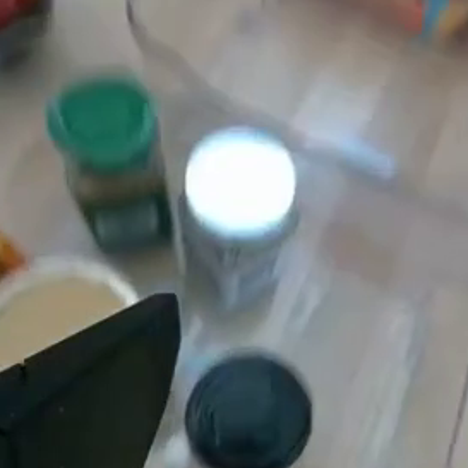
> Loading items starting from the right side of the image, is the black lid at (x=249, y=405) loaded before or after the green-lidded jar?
Before
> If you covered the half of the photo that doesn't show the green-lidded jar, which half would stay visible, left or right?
Left
